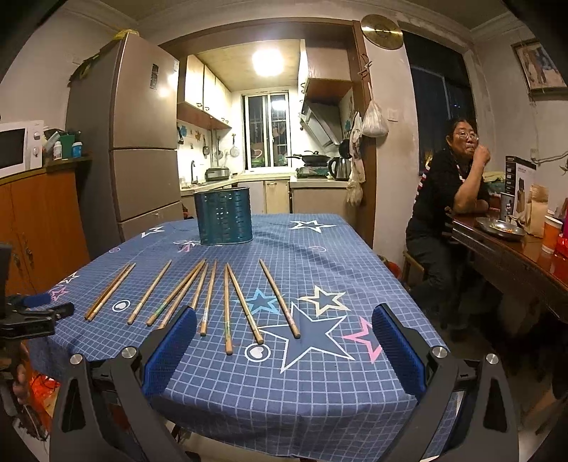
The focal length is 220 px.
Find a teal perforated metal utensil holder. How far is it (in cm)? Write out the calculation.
Pixel: (224, 217)
Edges: (196, 216), (251, 212)
Apparent span = sqrt((251 - 196)**2 + (216 - 212)**2) = 55 px
Real span ~ 14.6 cm
Depth = focal length * real span / apparent span = 220 * 14.6 / 55 = 58.4 cm
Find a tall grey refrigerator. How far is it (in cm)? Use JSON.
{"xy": [142, 142], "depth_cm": 88.4}
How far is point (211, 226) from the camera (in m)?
0.544
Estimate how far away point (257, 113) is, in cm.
320.7
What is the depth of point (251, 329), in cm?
24.8
